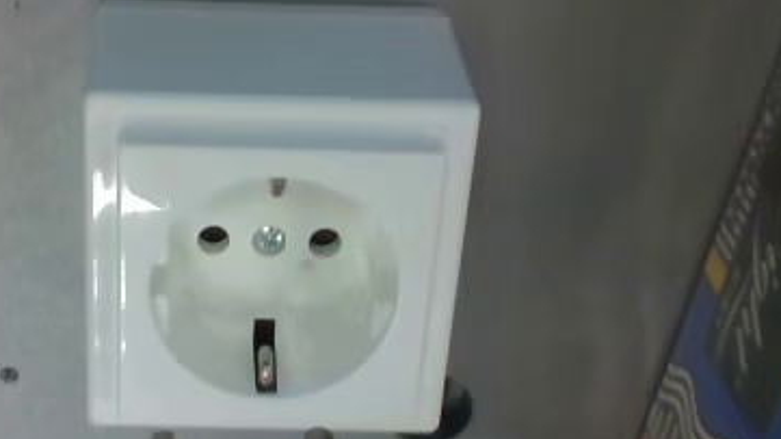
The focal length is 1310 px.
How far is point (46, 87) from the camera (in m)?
0.244
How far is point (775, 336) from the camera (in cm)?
22.8
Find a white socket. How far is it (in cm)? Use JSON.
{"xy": [282, 150], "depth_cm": 19.7}
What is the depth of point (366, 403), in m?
0.221
